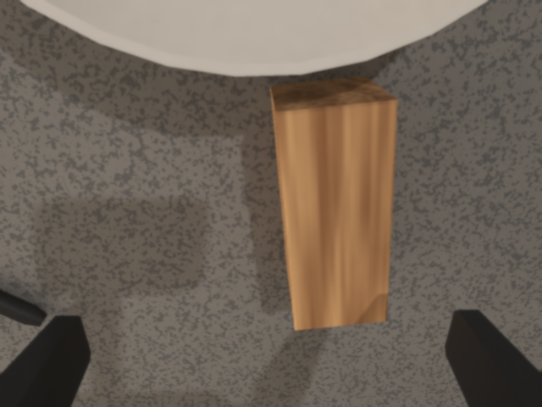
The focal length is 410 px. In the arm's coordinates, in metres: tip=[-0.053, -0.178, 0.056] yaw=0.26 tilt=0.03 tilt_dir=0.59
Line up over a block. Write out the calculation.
Block: at (336, 197)
Spot straight below the gripper: (262, 212)
Error right in the picture: about 0.025 m
Error up in the picture: about 0.028 m
Picture right, in the arm's axes = (cos(yaw), sin(yaw)) = (cos(0.26), sin(0.26)) = (0.966, 0.257)
Picture up, in the arm's axes = (-sin(yaw), cos(yaw)) = (-0.257, 0.966)
Move = error right * picture right + error up * picture up = 0.025 * (0.966, 0.257) + 0.028 * (-0.257, 0.966) = (0.017, 0.033) m
Target = tip + move = (-0.053, -0.178) + (0.017, 0.033) = (-0.036, -0.145) m
Distance to move = sqrt(0.017^2 + 0.033^2) = 0.037 m
Lined up to begin with (within 0.02 m)? 0.037 >= 0.02, so no
